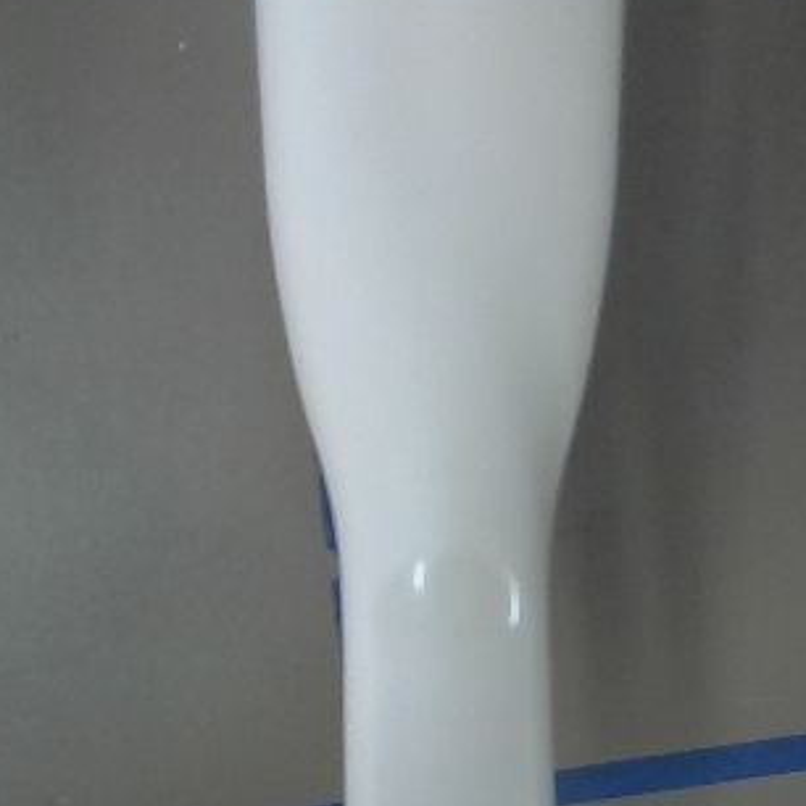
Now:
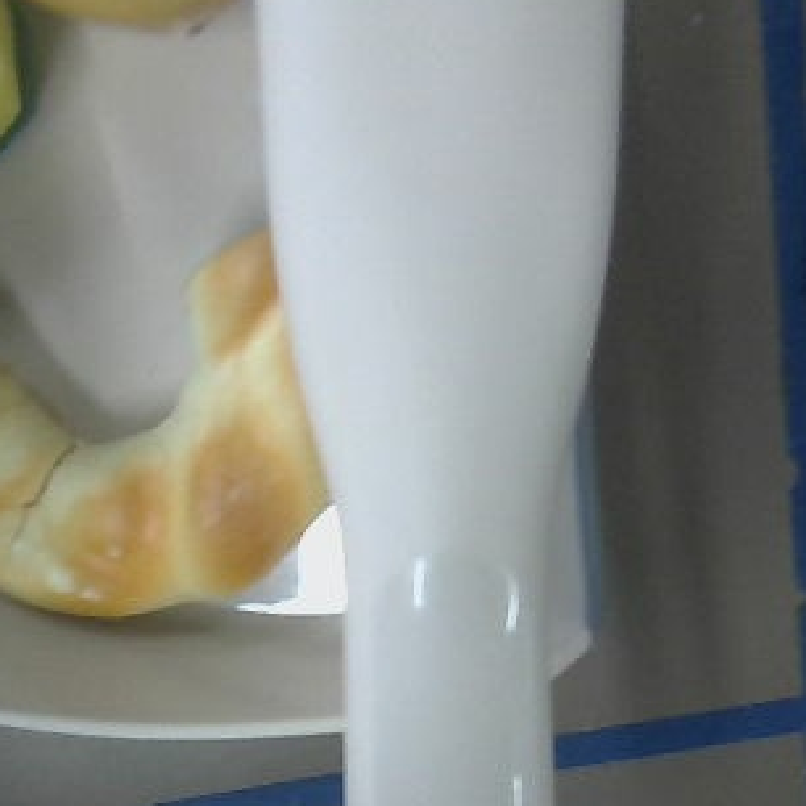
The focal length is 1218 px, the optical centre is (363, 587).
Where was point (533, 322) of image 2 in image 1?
moved
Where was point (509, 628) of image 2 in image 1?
moved
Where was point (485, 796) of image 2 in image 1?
moved
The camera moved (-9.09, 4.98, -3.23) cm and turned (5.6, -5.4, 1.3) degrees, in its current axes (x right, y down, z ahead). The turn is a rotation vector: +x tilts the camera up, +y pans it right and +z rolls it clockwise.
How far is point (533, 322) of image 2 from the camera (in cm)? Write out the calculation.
Match in image 1: it moved, so can't triangulate
Estimated depth ≈ 13.7 cm
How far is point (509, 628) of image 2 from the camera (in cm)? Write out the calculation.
Match in image 1: it moved, so can't triangulate
Estimated depth ≈ 13.6 cm
